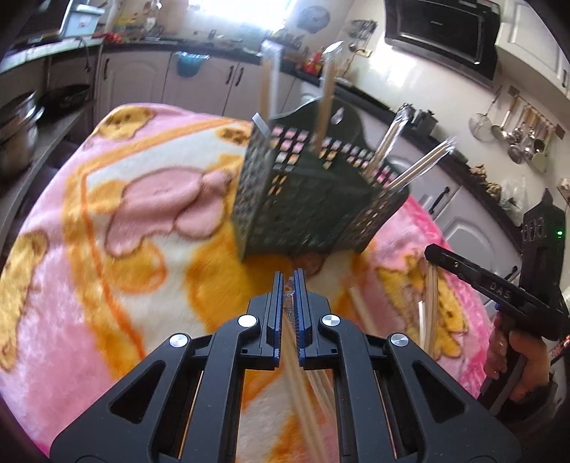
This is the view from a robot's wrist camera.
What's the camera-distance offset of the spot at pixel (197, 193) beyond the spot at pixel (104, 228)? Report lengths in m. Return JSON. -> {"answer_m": 0.081}
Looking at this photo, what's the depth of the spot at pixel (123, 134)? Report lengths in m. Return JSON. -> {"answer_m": 0.297}
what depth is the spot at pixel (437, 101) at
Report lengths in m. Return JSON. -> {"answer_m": 0.966}
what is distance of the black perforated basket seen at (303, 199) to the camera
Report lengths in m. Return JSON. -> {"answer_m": 0.184}
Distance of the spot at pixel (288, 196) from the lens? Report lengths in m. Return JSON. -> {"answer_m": 0.175}
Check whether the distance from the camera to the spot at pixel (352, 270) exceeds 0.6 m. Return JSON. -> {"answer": false}
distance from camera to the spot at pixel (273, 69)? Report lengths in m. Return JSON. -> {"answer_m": 0.168}
